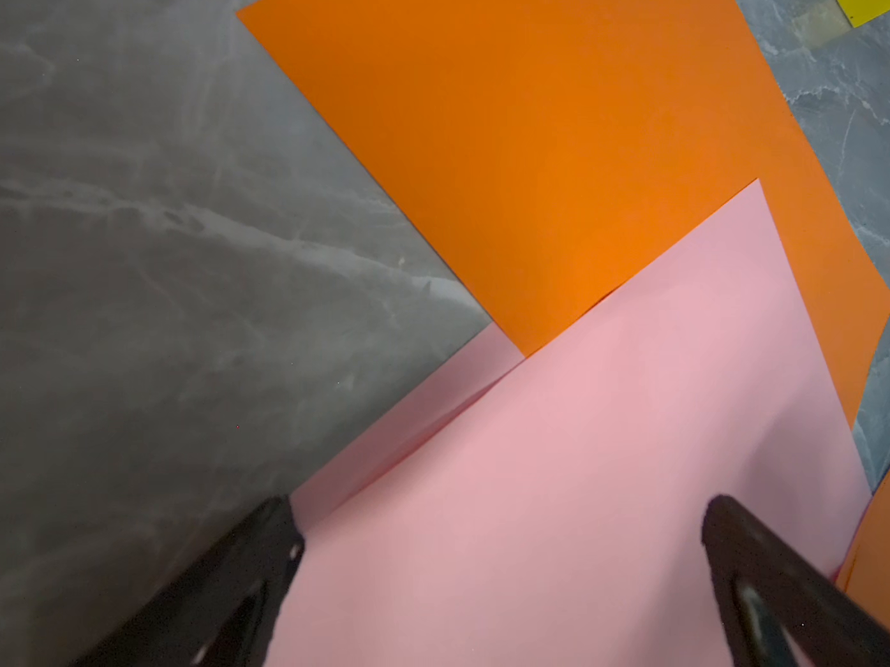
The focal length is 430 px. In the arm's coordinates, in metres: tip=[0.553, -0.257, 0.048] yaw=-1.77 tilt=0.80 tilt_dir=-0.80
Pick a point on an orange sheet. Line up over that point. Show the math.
Orange sheet: pixel (522, 51)
Going straight down, the gripper lands at: (454, 488)
Error right in the image ≈ 0.022 m
Error up in the image ≈ 0.129 m
Image right, in the arm's axes = (cos(yaw), sin(yaw)) = (cos(-1.77), sin(-1.77)) = (-0.198, -0.980)
Image up, in the arm's axes = (-sin(yaw), cos(yaw)) = (0.980, -0.198)
Move = error right × image right + error up × image up = 0.022 × (-0.198, -0.980) + 0.129 × (0.980, -0.198) = (0.122, -0.047) m
Target = tip + move = (0.553, -0.257) + (0.122, -0.047) = (0.675, -0.304) m
Distance to move = √(0.122² + (-0.047)²) = 0.131 m
Lined up already (within 0.02 m)? 0.131 ≥ 0.02, so no
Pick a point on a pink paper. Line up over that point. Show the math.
Pink paper: pixel (488, 357)
Going straight down, the gripper lands at: (454, 488)
Error right in the image ≈ 0.010 m
Error up in the image ≈ 0.033 m
Image right, in the arm's axes = (cos(yaw), sin(yaw)) = (cos(-1.77), sin(-1.77)) = (-0.198, -0.980)
Image up, in the arm's axes = (-sin(yaw), cos(yaw)) = (0.980, -0.198)
Move = error right × image right + error up × image up = 0.010 × (-0.198, -0.980) + 0.033 × (0.980, -0.198) = (0.030, -0.016) m
Target = tip + move = (0.553, -0.257) + (0.030, -0.016) = (0.583, -0.273) m
Distance to move = √(0.030² + (-0.016)²) = 0.034 m
Lined up already (within 0.02 m)? 0.034 ≥ 0.02, so no
